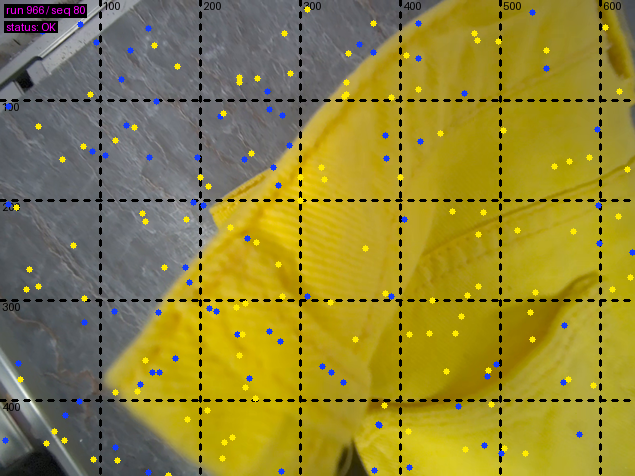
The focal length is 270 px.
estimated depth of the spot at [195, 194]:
13 cm
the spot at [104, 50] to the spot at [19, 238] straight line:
10 cm
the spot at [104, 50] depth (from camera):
12 cm
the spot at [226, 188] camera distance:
13 cm
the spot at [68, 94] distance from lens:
12 cm
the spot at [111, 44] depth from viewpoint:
12 cm
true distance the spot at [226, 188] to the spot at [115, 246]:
7 cm
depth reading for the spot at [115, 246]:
13 cm
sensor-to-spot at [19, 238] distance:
13 cm
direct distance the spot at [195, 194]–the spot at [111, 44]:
8 cm
